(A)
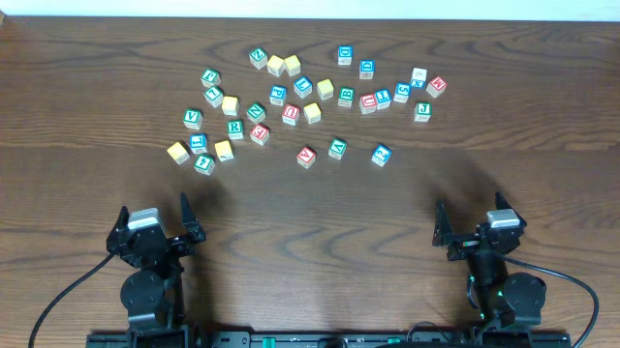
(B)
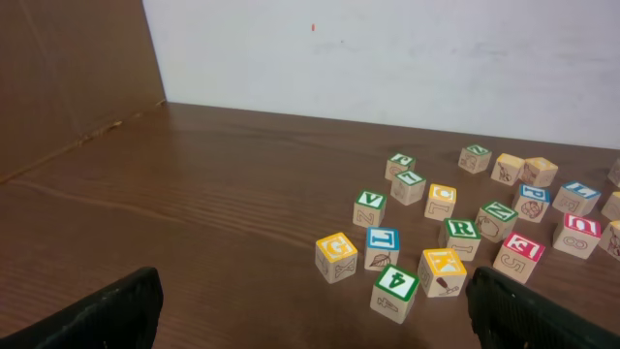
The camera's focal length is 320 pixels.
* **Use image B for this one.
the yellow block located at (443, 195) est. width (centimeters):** 2.8
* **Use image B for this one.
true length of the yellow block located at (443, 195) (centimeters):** 4.2
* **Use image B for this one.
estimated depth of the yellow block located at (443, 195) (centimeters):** 36.2
